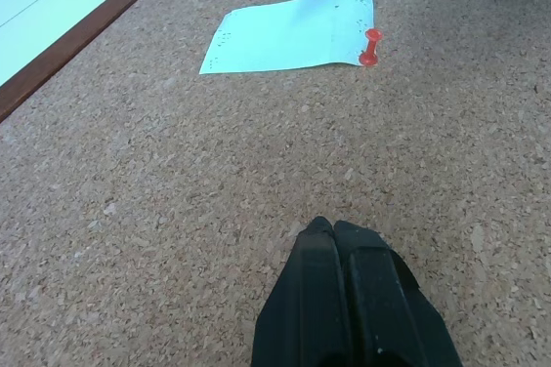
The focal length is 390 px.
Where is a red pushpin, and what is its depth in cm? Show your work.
Location: (368, 58)
Opposite edges: (366, 66), (376, 29)
Span in the image = √((376 - 366)² + (66 - 29)²) = 38 px
Real span ≈ 1.4 cm
Depth = focal length × real span / span in the image = 390 × 1.4 / 38 = 14.4 cm
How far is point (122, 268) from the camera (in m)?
0.109
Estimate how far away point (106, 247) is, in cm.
11.4
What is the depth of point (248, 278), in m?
0.102
